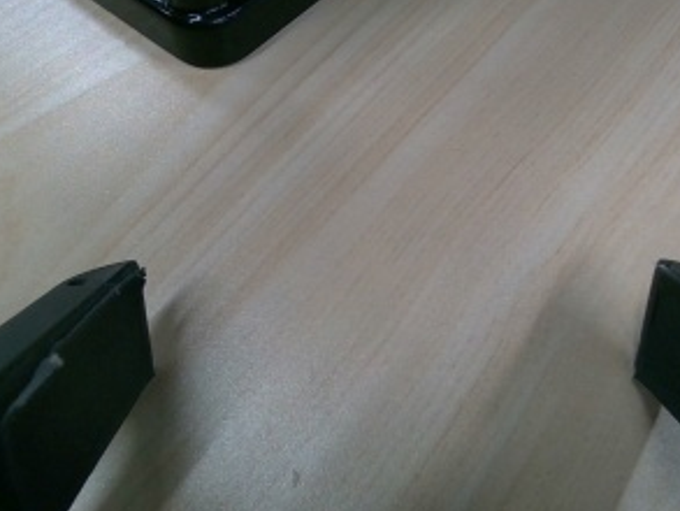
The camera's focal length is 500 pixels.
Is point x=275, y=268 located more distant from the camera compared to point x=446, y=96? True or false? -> False.
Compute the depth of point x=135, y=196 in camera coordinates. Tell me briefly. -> Close to 11.4 centimetres.
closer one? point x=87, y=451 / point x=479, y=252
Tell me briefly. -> Closer: point x=87, y=451
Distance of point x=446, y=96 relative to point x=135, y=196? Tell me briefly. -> Around 8.0 centimetres, point to point.
